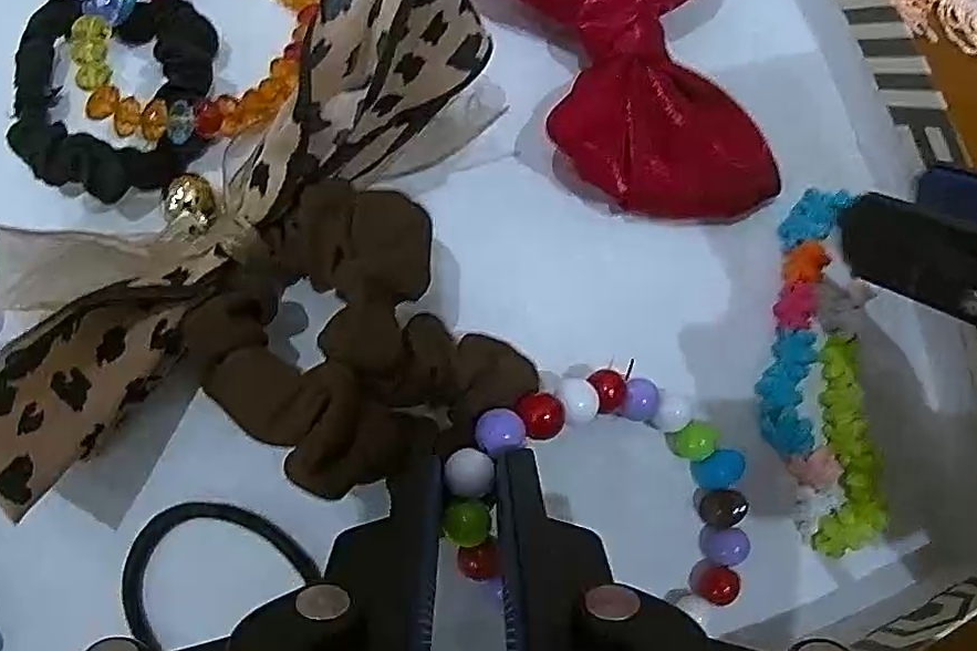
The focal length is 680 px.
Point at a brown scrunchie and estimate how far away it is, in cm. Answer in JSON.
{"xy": [351, 420], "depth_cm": 11.9}
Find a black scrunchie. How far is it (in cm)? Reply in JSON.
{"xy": [185, 44], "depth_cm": 14.9}
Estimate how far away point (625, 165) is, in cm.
15.3
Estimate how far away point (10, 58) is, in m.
0.154
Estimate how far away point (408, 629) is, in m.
0.077
